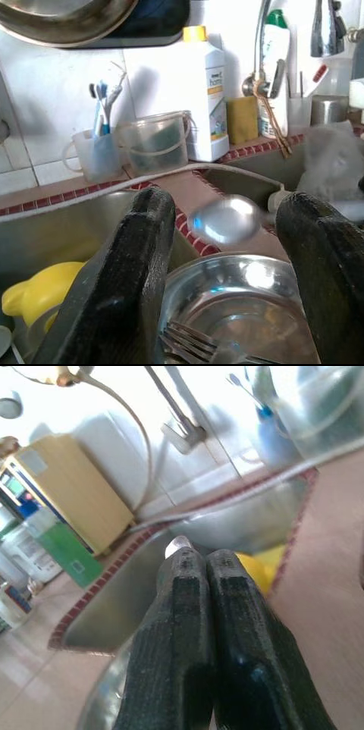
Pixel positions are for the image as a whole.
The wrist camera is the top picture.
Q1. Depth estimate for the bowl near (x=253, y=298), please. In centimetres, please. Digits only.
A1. 23

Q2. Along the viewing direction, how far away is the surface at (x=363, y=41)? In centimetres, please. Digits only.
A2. 62

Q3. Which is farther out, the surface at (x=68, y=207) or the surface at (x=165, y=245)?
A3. surface at (x=68, y=207)

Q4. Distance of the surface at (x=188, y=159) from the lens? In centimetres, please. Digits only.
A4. 56

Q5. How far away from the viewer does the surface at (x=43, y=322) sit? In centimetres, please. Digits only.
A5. 38

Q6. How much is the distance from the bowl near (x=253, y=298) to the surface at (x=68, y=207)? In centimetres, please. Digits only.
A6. 34

